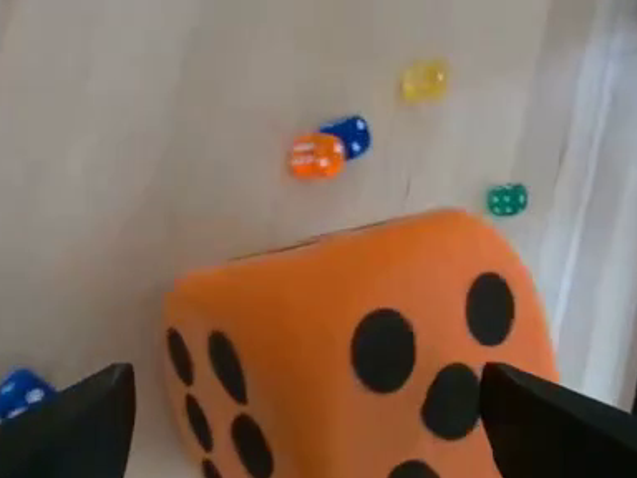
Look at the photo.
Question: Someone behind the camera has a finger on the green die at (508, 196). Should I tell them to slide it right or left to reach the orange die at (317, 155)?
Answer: Left

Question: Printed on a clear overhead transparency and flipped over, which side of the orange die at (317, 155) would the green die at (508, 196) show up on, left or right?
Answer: Left

